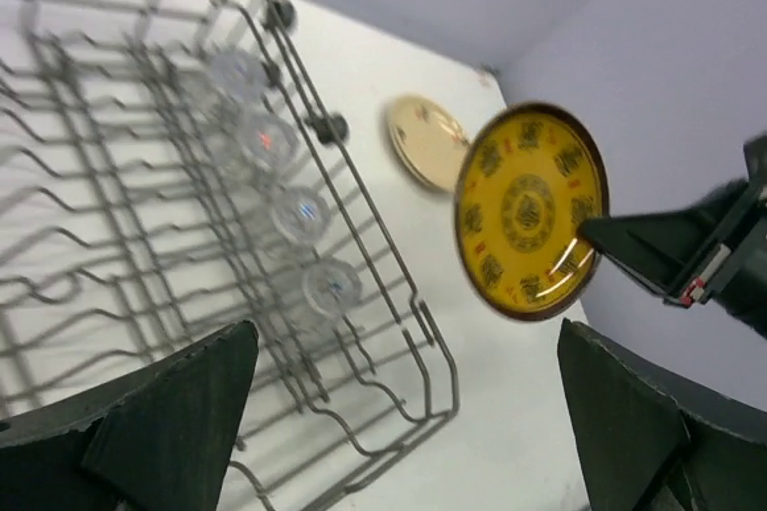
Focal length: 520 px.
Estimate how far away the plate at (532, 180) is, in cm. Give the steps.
Physical span ≈ 15.2 cm
Edges: (531, 103), (531, 320)
Span in pixels = 320 − 103 = 217 px
Depth = focal length × physical span / span in pixels = 520 × 15.2 / 217 = 36.4 cm
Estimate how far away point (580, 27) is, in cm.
88.8
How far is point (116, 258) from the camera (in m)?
0.376
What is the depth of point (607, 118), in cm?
85.7
